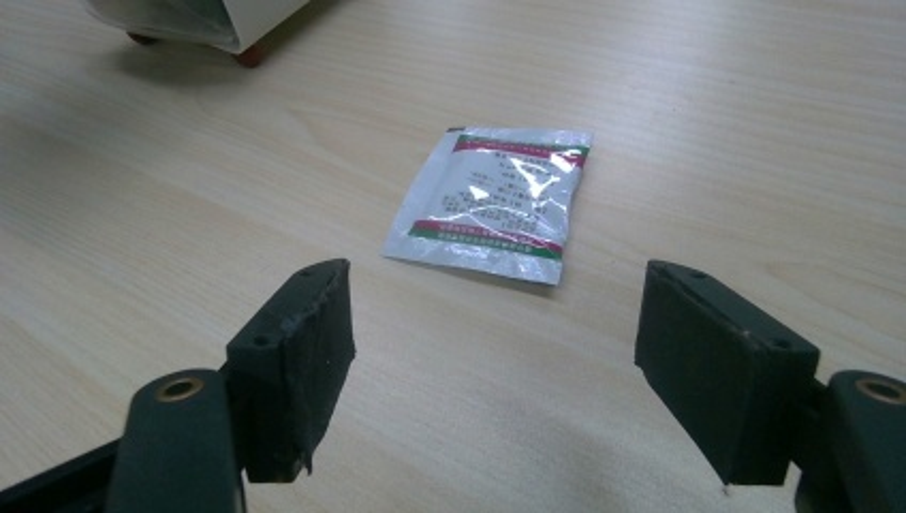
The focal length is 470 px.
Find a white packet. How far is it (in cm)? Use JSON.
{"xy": [481, 216], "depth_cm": 17.9}
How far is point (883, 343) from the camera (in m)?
0.15
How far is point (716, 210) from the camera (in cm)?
18.5
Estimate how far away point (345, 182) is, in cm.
21.0
